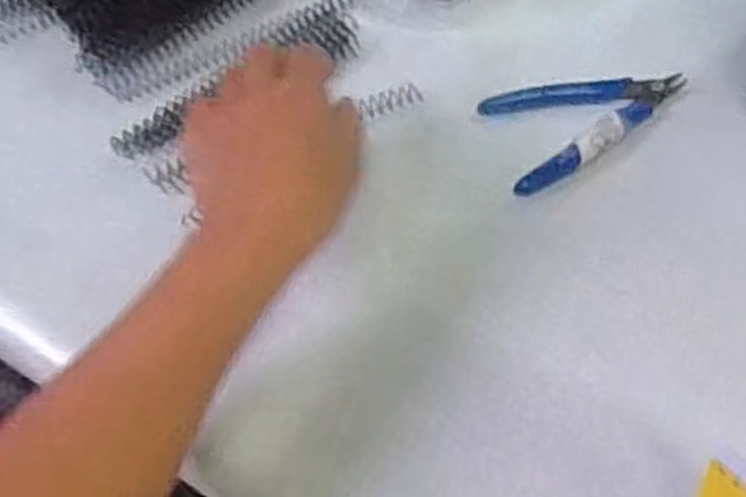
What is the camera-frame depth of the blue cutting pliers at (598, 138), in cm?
50.8
